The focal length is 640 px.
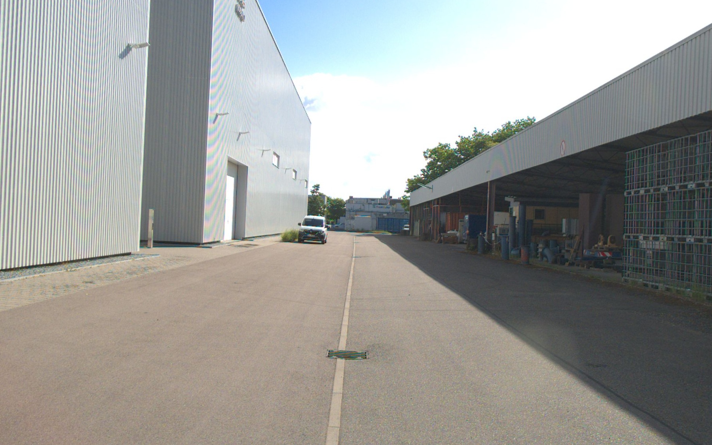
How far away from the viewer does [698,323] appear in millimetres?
10162

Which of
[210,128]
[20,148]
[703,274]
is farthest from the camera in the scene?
[210,128]

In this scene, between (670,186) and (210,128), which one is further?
(210,128)

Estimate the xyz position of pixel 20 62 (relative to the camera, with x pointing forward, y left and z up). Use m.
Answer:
(12.80, 6.73, 3.05)

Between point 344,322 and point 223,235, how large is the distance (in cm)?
2395

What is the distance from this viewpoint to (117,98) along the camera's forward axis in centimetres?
1790

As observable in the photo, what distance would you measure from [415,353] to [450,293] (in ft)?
21.5

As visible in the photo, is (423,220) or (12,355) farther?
(423,220)

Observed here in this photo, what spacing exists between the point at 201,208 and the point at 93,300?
62.7 ft

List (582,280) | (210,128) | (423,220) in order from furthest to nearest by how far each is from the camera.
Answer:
1. (423,220)
2. (210,128)
3. (582,280)

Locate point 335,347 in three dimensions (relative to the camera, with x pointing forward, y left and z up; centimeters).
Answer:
(798, 26, -149)

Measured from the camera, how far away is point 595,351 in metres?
7.62

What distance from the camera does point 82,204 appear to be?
15940 millimetres

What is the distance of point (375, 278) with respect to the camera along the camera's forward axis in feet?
58.9

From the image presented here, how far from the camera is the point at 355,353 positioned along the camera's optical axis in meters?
7.68

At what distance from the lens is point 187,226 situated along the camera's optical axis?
28766 millimetres

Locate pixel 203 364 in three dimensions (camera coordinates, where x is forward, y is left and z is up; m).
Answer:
(6.52, 1.56, -1.38)

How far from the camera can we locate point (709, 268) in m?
13.9

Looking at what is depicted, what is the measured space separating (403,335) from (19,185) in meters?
8.83

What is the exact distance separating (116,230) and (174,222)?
34.6ft

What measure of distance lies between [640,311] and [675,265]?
14.4ft

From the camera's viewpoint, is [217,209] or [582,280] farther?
[217,209]

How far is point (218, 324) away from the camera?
8.86 metres
